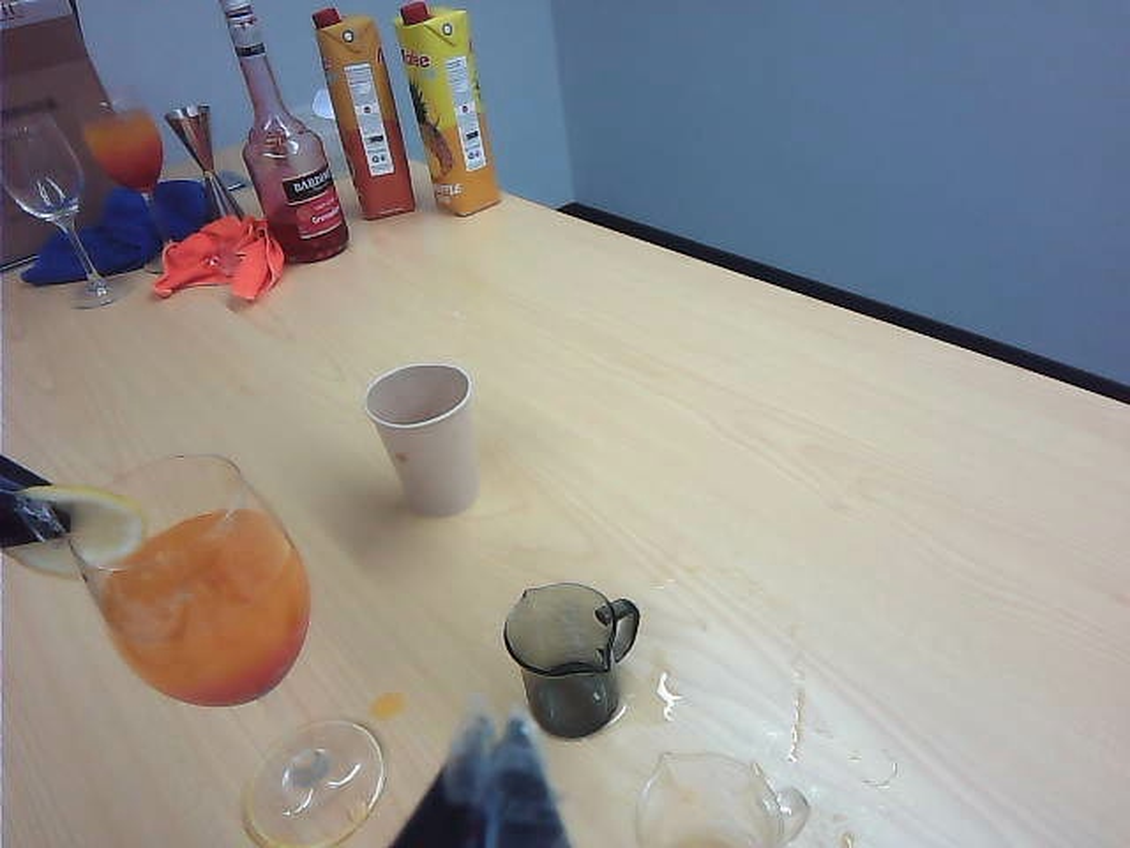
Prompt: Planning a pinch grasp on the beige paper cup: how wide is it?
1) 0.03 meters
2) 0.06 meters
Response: 2)

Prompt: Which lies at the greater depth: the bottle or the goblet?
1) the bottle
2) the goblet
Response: 1)

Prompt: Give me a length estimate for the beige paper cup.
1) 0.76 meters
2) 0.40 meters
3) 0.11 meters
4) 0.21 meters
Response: 3)

